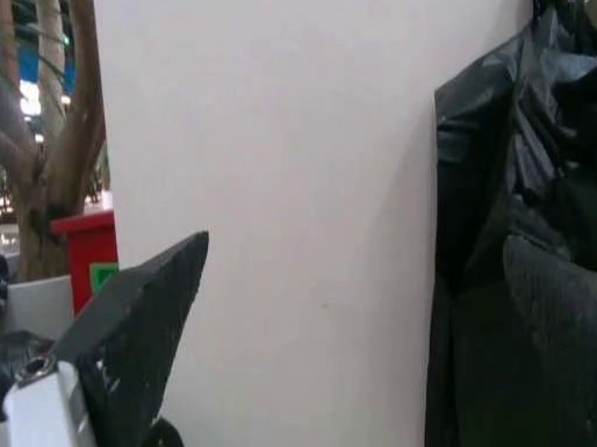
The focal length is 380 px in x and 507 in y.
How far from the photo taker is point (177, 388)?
0.52 meters

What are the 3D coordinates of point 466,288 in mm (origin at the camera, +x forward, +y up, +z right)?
(407, -54, 188)

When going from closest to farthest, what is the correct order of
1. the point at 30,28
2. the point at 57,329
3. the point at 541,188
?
the point at 541,188 → the point at 57,329 → the point at 30,28

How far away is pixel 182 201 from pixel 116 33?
0.561ft

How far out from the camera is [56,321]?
696mm

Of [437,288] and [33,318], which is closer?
[437,288]

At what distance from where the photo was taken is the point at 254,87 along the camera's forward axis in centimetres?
47.7

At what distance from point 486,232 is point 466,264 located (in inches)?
1.30

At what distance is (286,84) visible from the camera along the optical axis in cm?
47.4

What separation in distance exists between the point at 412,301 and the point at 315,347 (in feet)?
0.45

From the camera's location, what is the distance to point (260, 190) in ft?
1.60

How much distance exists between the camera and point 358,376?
49.9cm

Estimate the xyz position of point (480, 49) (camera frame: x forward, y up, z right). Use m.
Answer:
(0.451, 0.159, 0.222)

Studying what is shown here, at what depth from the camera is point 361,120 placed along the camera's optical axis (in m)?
0.47

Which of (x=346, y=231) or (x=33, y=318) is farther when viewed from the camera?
(x=33, y=318)

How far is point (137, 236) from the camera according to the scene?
19.89 inches

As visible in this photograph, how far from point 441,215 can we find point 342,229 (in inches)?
5.12

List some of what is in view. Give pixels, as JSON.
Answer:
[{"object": "hanging bags", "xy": [559, 197]}]
